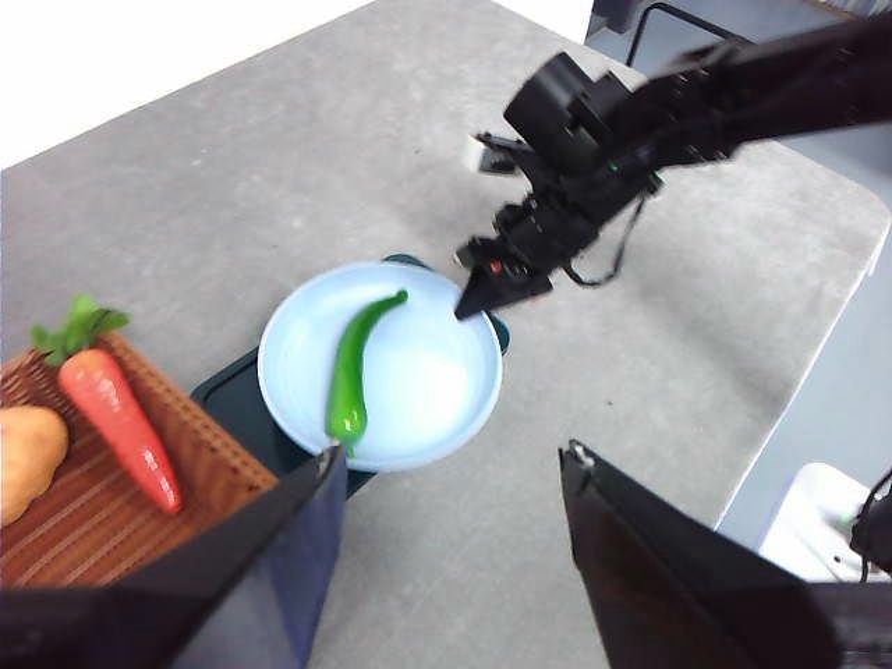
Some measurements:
> For an observer opposite the camera and looking at it, does the glossy green pepper at x=349, y=418 appear to the right of the tan potato?
no
> To guard the tan potato against a sideways collision with the glossy green pepper at x=349, y=418, on which side of the tan potato should a bumper go, left or right?
right
> Could the gripper sweep through the whole right half of the photo and hit the part of the wicker basket at x=91, y=530?
no
